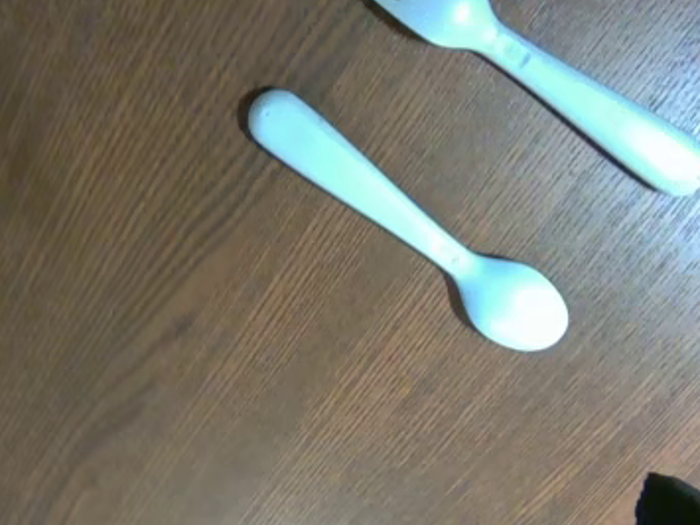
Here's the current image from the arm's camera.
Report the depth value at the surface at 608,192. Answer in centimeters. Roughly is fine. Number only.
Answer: 26
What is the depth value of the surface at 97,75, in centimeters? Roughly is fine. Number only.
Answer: 23
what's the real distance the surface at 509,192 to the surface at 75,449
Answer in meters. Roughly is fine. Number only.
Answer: 0.22
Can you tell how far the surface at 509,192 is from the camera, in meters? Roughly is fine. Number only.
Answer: 0.26
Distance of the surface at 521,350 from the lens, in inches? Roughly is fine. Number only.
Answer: 11
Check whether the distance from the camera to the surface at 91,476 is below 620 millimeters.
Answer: Yes.
